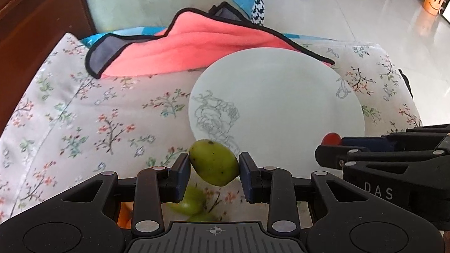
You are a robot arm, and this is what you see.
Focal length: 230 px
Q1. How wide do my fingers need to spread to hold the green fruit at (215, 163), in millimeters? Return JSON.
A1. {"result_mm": 33}

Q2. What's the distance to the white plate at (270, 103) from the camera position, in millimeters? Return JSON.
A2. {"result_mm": 271}

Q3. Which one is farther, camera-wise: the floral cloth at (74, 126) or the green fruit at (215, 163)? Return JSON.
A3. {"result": "floral cloth"}

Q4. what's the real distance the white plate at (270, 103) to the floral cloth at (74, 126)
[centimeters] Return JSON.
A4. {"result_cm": 24.7}

